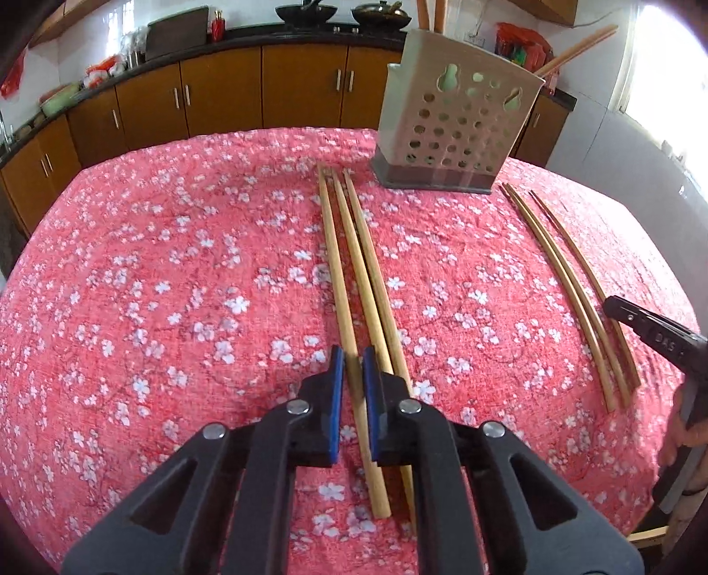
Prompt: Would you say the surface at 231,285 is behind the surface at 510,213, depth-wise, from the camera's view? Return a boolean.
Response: False

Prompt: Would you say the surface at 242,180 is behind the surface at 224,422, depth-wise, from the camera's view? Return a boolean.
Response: True

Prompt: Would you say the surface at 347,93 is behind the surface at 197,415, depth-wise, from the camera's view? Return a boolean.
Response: True

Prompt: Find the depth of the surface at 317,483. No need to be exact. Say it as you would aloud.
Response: Nine centimetres.

